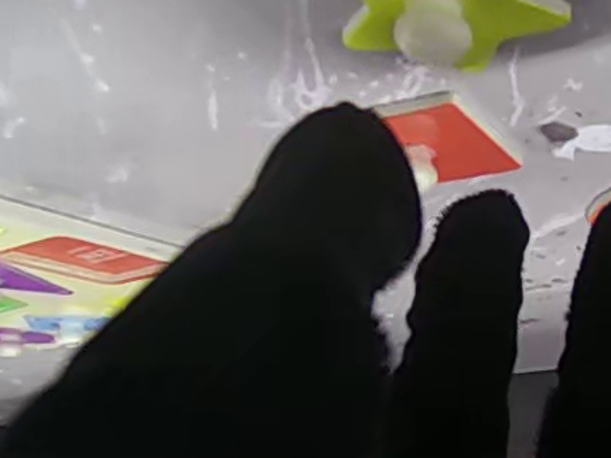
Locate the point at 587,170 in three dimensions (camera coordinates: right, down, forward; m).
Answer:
(0.080, -0.017, 0.209)

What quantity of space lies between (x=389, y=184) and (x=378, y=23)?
0.076 m

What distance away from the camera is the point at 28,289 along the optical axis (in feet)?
1.209

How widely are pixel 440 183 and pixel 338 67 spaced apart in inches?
2.65

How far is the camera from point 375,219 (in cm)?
8.1

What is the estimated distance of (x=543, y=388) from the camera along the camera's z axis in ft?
1.813

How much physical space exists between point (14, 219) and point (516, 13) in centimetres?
19.2

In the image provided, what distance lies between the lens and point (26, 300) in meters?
0.387

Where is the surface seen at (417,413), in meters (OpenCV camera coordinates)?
(0.017, 0.028, 0.117)

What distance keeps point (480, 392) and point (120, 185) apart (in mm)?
157

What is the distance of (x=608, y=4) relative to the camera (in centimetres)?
13.7

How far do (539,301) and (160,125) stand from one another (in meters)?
0.220

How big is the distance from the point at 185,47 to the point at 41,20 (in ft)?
0.086

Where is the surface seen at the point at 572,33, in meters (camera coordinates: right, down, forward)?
(0.053, -0.039, 0.147)

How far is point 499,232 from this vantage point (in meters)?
0.124

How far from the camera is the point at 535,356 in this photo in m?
0.502

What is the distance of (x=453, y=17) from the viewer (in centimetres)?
14.7

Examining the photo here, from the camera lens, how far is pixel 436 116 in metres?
0.185
